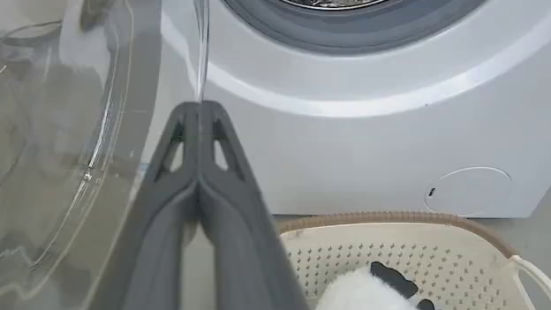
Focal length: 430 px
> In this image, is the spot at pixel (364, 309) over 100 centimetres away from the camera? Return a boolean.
false
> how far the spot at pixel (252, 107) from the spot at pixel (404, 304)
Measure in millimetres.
270 millimetres
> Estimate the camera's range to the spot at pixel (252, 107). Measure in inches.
21.0 inches
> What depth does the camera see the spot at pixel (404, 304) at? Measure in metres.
0.506 metres
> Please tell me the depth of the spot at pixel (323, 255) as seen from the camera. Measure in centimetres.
57.4 centimetres
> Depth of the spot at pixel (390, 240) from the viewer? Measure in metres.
0.573 metres
